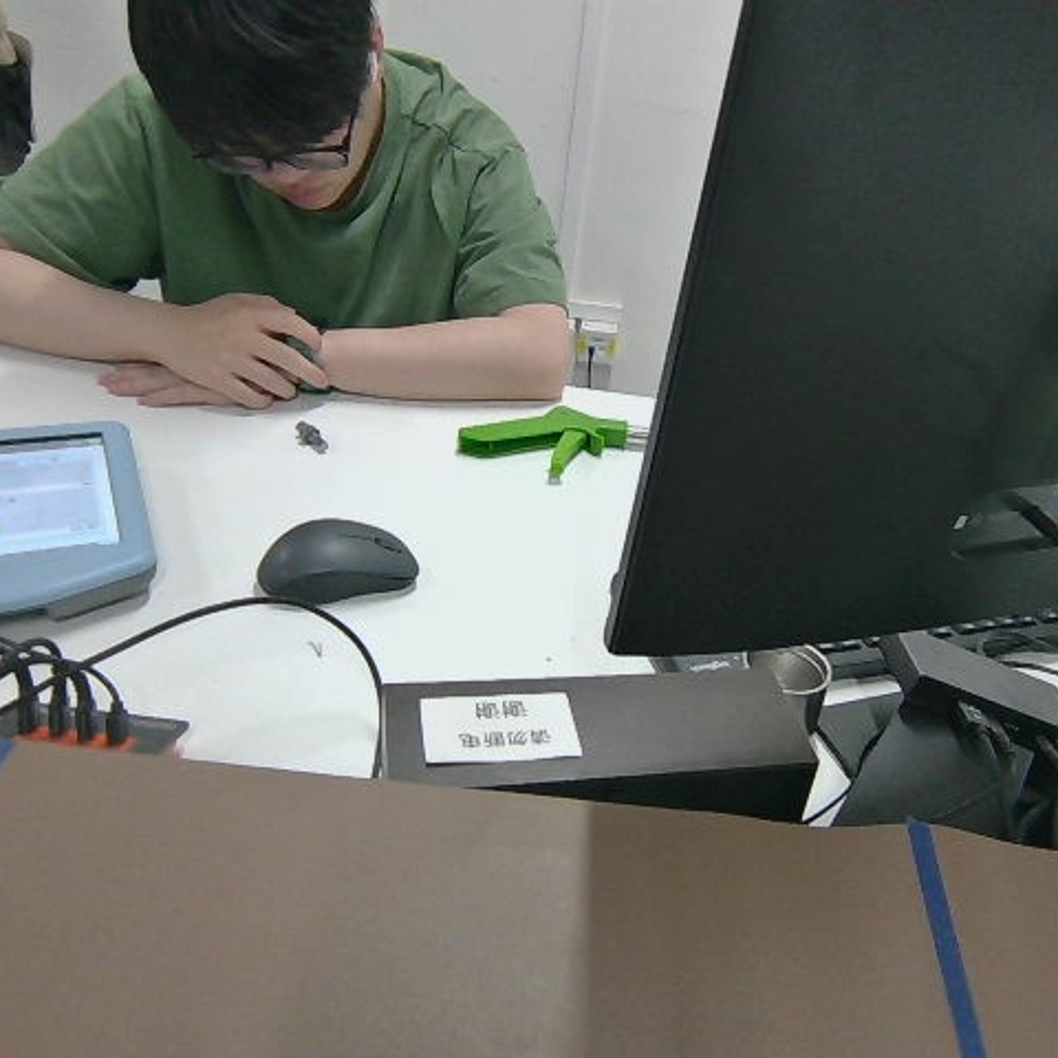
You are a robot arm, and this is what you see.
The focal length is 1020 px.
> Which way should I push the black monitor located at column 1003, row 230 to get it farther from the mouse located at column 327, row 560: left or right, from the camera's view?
right
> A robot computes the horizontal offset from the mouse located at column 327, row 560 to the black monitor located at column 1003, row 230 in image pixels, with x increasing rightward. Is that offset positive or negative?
positive
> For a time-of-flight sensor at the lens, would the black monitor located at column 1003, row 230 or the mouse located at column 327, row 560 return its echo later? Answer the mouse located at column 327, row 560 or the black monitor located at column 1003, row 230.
the mouse
